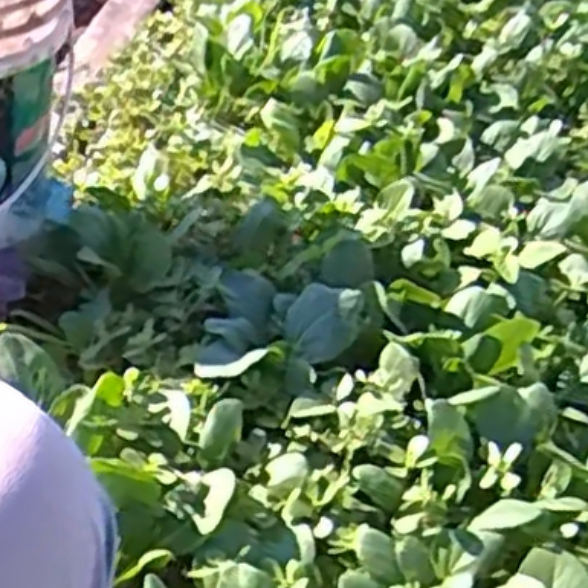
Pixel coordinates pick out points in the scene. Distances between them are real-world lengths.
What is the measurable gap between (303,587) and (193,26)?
3.209 ft

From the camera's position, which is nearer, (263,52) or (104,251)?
(104,251)

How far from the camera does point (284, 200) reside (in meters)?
1.06

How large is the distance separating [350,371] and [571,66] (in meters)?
0.72

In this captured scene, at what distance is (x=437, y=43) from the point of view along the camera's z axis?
1.42 m

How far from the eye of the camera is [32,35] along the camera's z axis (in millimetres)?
866

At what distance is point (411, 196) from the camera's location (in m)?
1.06

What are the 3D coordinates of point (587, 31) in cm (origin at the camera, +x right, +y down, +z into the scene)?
(42.8, -38.3, 147.7)

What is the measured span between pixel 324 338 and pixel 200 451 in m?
0.17

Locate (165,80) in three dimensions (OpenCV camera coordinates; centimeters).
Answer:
(-18.0, -29.7, 135.5)

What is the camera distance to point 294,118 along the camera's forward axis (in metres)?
1.24

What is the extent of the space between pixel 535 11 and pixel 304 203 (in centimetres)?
66.2

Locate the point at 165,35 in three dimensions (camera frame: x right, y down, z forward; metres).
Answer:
(-0.198, -0.395, 1.500)

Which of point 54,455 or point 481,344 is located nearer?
point 54,455

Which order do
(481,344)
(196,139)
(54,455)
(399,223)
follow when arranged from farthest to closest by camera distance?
(196,139), (399,223), (481,344), (54,455)

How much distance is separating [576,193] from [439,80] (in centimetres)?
27.1

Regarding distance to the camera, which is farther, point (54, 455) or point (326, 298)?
point (326, 298)

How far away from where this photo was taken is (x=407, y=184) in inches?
42.10

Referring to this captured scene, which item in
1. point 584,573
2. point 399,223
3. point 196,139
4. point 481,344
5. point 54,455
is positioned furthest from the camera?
point 196,139

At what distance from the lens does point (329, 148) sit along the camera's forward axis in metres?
1.13

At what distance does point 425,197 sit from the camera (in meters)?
1.08

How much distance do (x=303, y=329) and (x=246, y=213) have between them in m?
0.22

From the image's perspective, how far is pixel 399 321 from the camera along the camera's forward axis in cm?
90.6
